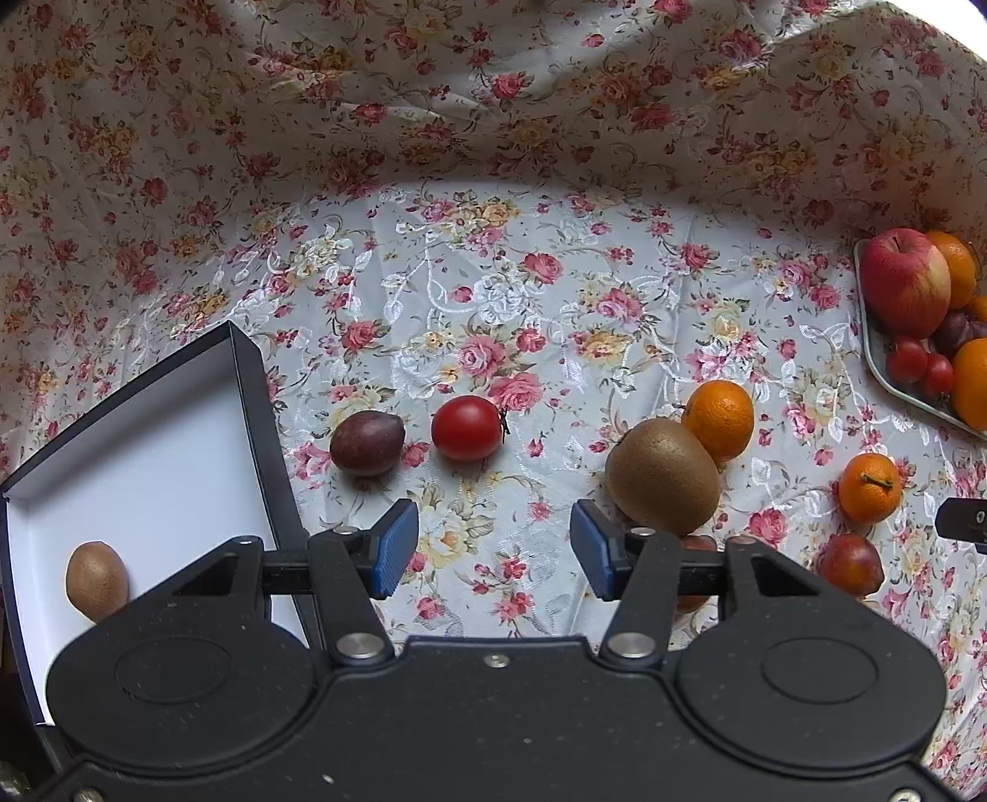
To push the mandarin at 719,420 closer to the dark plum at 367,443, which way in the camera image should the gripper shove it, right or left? left
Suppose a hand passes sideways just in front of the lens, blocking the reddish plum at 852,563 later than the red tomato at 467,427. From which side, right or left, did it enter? left
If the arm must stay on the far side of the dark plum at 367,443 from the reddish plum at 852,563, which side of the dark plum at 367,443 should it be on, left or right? left
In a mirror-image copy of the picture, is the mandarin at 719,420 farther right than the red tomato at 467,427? no
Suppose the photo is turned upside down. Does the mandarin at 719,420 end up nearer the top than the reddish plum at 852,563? no
